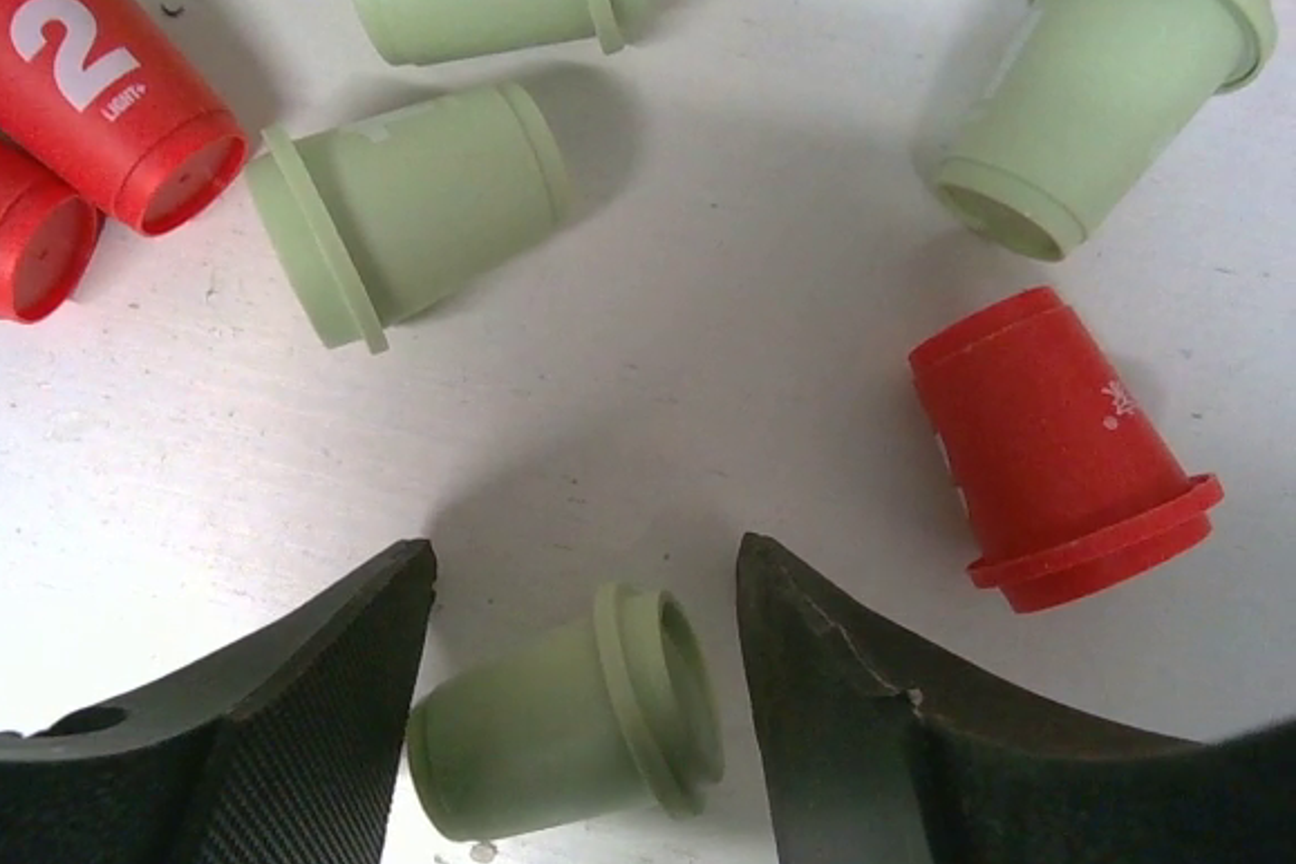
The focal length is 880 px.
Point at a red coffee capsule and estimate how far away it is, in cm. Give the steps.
Pixel: (1080, 498)
Endpoints: (984, 309), (1120, 581)
Size in pixels = sqrt((1120 - 984)**2 + (581 - 309)**2) = 304 px
Physical size ~ 4.3 cm
Depth = focal length * physical size / size in pixels = 880 * 4.3 / 304 = 12.4 cm
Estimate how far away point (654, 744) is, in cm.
11.5
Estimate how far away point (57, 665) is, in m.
0.155
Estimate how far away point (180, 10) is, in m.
0.153
